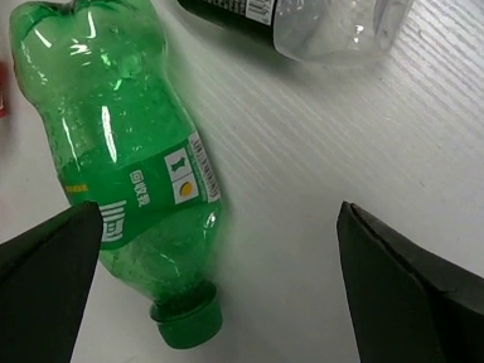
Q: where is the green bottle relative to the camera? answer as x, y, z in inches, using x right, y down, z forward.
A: [-2.2, -1.5, 7.1]
